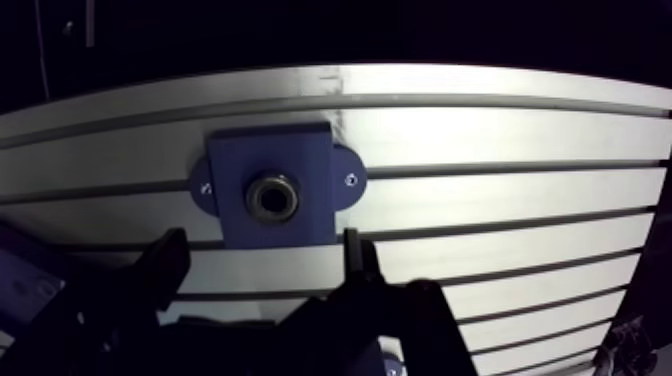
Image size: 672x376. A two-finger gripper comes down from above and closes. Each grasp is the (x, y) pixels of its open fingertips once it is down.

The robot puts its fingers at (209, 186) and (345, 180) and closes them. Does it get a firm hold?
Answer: Yes

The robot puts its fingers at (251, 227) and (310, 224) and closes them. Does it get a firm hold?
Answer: No

